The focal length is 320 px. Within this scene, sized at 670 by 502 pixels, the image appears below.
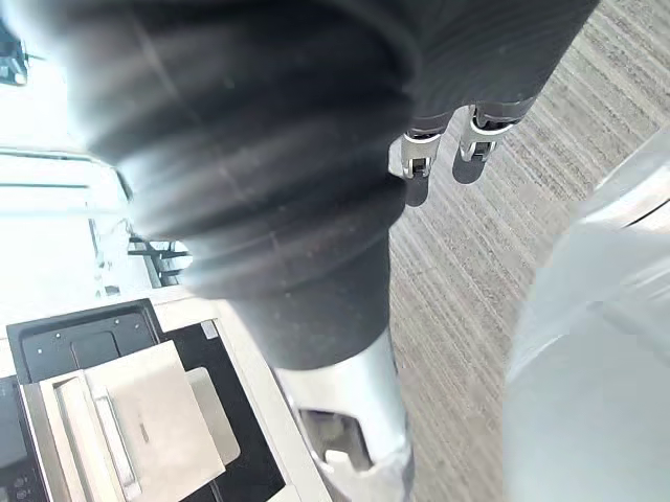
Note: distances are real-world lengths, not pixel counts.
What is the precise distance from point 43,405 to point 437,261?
935 mm

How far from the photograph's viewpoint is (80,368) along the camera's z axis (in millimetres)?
847

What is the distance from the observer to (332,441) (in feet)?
0.26

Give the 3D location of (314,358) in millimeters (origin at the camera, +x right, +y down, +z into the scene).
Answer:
(-3, 23, 76)

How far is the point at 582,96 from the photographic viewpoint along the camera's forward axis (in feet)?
1.65

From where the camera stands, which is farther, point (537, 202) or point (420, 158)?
point (537, 202)

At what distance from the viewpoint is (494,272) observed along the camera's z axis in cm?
60.3

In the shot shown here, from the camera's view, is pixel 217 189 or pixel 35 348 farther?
pixel 35 348

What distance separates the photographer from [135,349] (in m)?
0.95

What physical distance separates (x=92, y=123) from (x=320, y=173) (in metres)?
0.04

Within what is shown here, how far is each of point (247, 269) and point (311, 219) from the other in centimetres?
1.6

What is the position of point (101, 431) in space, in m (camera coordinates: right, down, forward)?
(-0.514, 0.383, 0.715)

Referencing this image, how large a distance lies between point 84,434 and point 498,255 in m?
0.96

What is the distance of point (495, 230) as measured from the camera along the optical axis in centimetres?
60.0

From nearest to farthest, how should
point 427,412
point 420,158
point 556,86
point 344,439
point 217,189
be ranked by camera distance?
point 217,189 < point 344,439 < point 420,158 < point 556,86 < point 427,412

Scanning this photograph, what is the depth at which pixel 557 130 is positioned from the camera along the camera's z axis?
1.723 feet

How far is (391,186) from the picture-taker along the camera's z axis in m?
0.07

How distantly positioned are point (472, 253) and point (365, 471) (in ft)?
2.04

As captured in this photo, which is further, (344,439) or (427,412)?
(427,412)

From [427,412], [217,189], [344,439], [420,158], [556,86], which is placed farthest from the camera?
[427,412]

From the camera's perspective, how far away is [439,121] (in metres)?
0.13

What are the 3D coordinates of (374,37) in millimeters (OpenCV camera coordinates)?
(9, -42, 58)

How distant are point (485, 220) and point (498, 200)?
42 mm
